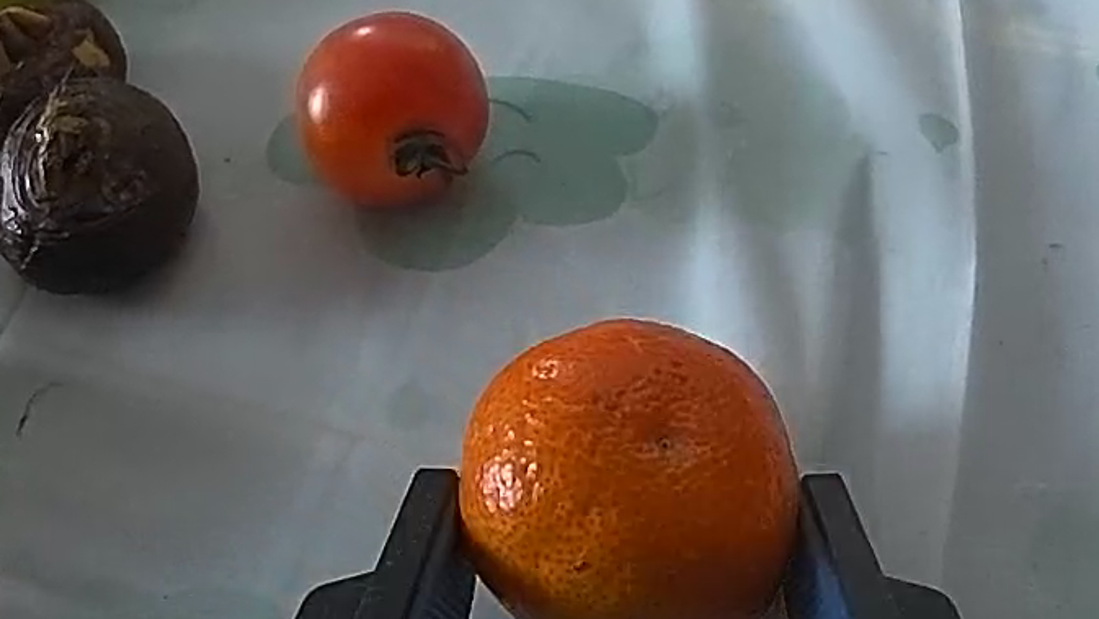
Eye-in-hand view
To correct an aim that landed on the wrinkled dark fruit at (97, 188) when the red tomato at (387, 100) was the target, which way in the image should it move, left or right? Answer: right
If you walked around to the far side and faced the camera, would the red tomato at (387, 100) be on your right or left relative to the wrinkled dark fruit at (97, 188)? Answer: left
